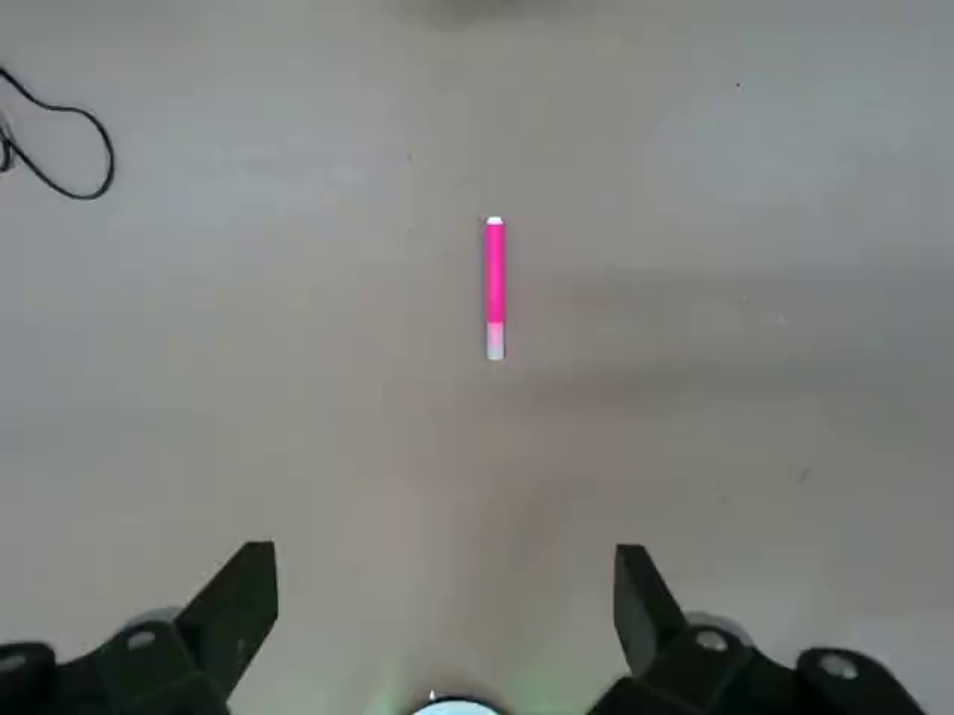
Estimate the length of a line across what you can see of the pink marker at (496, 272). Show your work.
Real span ≈ 13.3 cm
Edges: (496, 216), (496, 359)
Span in the image = 359 - 216 = 143 px
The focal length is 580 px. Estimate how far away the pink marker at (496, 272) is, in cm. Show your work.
Distance = focal length × real span / span in the image = 580 × 13.3 / 143 = 53.9 cm
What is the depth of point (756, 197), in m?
0.54
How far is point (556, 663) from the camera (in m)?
0.65
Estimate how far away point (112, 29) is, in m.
0.49
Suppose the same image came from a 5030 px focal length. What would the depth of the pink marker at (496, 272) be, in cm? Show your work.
Distance = focal length × real span / span in the image = 5030 × 13.3 / 143 = 467.8 cm
